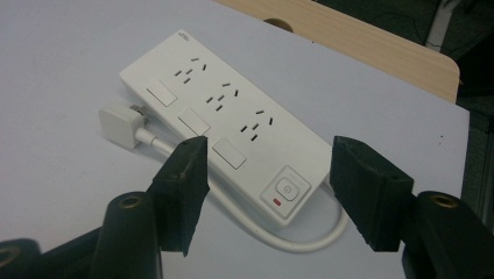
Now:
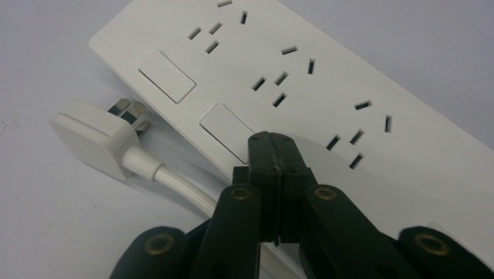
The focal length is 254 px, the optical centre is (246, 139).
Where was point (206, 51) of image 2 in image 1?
[183, 82]
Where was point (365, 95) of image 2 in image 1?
[261, 108]
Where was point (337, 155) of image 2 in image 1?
[245, 134]
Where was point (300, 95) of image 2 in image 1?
[229, 106]
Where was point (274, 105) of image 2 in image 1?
[216, 110]
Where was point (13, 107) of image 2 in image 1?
[63, 107]
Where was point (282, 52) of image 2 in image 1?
[222, 85]
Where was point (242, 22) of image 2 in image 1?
[203, 69]
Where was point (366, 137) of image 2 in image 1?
[260, 127]
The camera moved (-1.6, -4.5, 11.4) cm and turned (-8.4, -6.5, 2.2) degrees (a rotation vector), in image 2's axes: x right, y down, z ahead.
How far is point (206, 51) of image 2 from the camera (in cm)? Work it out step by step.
Match in image 1: (183, 82)
Lens distortion: small
Corrected for the turn = (183, 82) rotated by (8.4, 6.5, -2.2) degrees = (208, 45)
Shift in y = 45 - 51 = -6 px, too small to triangulate
Depth by eye ≈ 12.8 cm
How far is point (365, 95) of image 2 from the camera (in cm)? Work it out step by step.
Match in image 1: (261, 108)
Lens distortion: small
Corrected for the turn = (261, 108) rotated by (8.4, 6.5, -2.2) degrees = (289, 67)
Shift in x = 289 - 365 = -76 px
Pixels from centre = 289 - 246 = 43 px
Depth = (focal length * move right - pixels from centre * move ahead) / shift = (254 * (-1.6) - 43 * 11.4) / (-76) = (-406.4 - 490.2) / (-76) = -896.6 / (-76) = 11.8 cm
